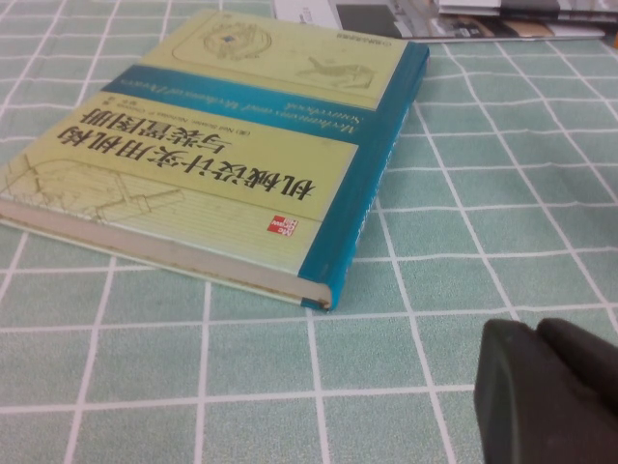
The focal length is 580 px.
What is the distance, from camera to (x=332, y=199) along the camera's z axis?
0.313 m

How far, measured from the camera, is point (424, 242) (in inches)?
12.63

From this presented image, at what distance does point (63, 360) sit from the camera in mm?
258

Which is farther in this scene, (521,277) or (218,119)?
(218,119)

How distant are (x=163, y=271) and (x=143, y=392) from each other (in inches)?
2.80

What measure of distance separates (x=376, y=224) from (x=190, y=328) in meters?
0.121

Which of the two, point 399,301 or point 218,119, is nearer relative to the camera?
point 399,301

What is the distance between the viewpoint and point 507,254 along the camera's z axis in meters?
0.315

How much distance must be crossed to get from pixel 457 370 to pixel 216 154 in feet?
0.586

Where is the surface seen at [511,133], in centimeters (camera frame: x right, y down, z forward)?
(14.3, -7.3, 40.5)

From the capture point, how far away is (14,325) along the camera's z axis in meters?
0.271

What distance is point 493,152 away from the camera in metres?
0.388

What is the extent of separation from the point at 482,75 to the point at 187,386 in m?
0.348

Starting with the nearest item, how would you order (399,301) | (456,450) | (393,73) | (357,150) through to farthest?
(456,450)
(399,301)
(357,150)
(393,73)

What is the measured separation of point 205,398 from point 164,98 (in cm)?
21.7

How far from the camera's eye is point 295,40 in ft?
1.493

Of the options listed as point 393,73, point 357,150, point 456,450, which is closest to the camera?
point 456,450

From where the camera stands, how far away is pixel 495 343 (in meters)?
0.107

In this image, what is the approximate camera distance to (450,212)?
0.341m

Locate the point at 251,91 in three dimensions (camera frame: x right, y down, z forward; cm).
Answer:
(-3.5, -10.0, 39.5)

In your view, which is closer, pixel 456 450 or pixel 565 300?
pixel 456 450

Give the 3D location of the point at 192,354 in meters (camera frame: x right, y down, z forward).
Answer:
(-0.049, 0.051, 0.262)

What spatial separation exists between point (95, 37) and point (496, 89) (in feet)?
1.093
